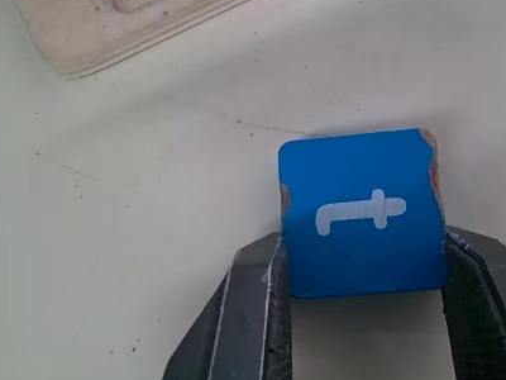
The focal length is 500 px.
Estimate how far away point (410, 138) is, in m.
0.100
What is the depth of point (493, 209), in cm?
10.8
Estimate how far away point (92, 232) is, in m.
0.106
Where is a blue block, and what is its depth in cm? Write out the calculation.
Pixel: (363, 213)
Edges: (355, 134), (369, 293)
Span in the image = sqrt((369 - 355)^2 + (293 - 134)^2) = 160 px
True span ≈ 3.2 cm
Depth = focal length * true span / span in the image = 500 * 3.2 / 160 = 10.0 cm
